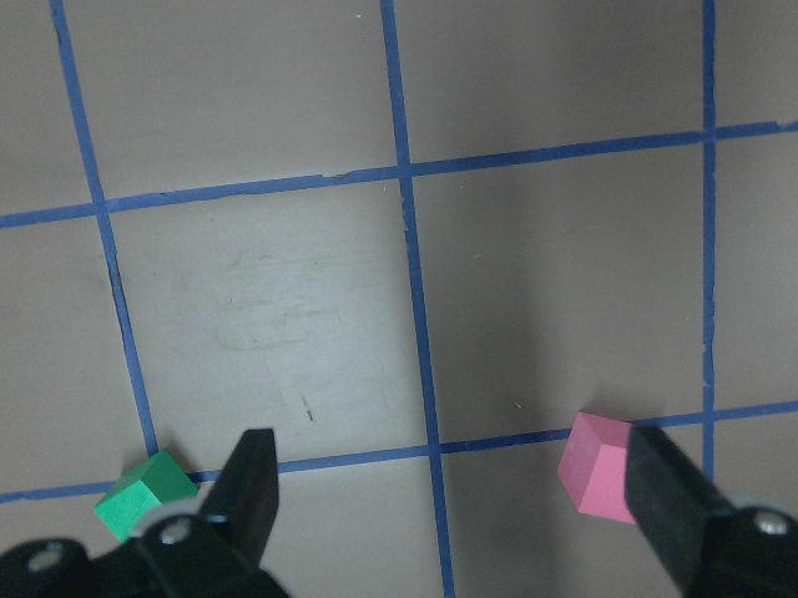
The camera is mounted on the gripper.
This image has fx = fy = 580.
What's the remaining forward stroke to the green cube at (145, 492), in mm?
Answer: About 259 mm.
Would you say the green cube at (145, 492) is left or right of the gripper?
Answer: Left.
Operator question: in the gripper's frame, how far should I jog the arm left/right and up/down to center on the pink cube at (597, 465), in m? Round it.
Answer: Right by 0.13 m, down by 0.15 m.
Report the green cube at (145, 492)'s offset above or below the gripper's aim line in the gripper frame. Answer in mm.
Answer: Down by 171 mm.
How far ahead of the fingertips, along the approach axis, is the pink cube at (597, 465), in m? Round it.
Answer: About 0.26 m.
